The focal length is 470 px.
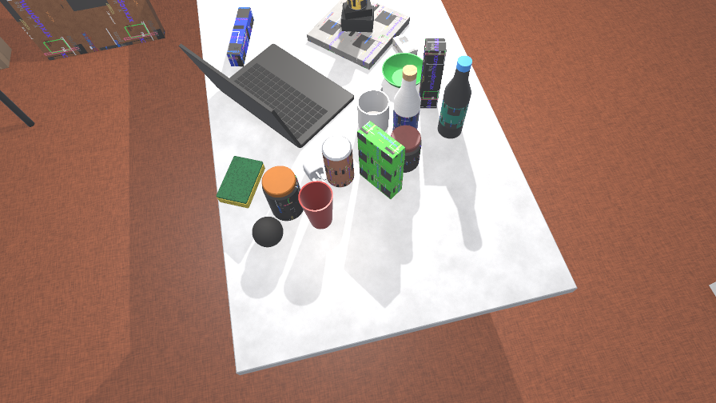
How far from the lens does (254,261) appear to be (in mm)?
1021

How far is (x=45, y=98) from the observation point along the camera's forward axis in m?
2.078

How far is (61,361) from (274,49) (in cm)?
122.5

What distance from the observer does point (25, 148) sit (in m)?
1.954

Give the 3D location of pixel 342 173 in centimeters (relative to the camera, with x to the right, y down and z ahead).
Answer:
(-3.5, -6.1, 104.4)

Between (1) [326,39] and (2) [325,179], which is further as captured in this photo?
(1) [326,39]

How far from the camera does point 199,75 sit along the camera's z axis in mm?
2108

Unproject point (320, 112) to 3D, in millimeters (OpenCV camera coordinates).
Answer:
(-94, -226, 1190)

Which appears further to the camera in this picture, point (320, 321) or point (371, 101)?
point (371, 101)

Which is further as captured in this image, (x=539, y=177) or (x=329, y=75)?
(x=539, y=177)

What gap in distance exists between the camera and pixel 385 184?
1.041 meters

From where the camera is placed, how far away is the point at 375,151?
0.965m

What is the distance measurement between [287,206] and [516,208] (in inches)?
20.16

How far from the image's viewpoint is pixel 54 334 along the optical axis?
1.583m

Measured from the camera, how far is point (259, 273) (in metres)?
1.008

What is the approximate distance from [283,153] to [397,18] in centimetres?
52.5

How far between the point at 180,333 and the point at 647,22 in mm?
2381
